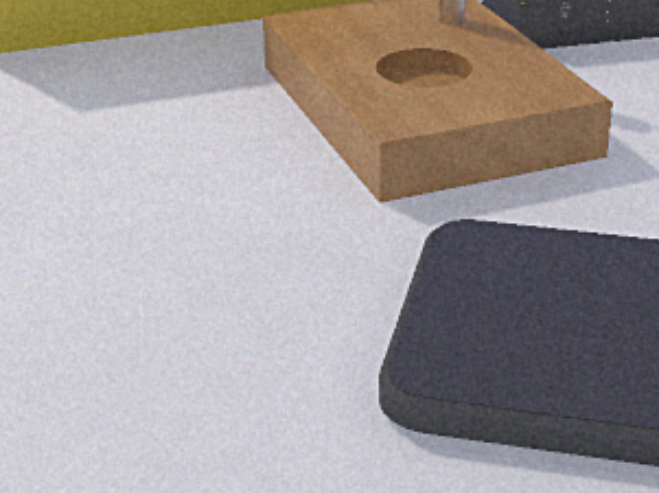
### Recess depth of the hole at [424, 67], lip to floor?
0.6 centimeters

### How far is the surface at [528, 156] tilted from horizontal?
90°

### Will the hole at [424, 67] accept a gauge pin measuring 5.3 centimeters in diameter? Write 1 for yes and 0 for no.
0

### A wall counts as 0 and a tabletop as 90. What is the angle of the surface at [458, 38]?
90°

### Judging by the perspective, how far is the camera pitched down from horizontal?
31°

